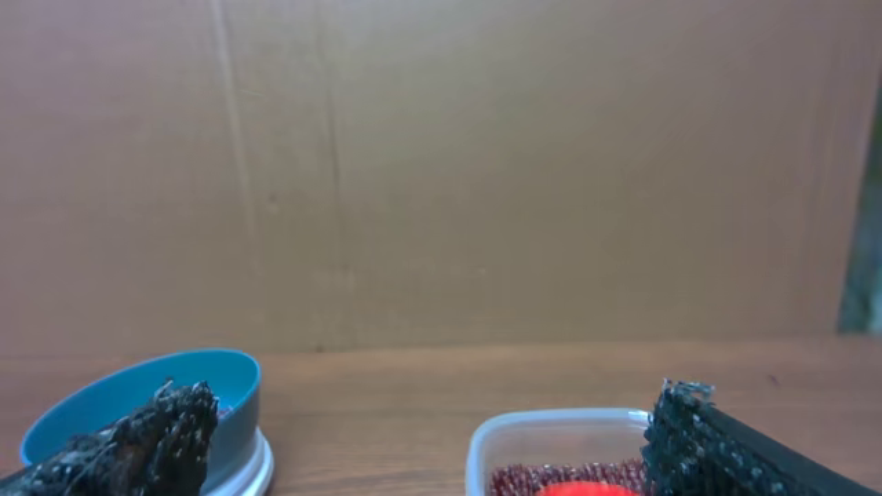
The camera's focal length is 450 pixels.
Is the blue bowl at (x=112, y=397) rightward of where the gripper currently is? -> No.
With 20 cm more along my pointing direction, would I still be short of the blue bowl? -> Yes.
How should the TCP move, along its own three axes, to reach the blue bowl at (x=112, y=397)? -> 30.4 cm to the left / 22.8 cm down / 24.2 cm forward.
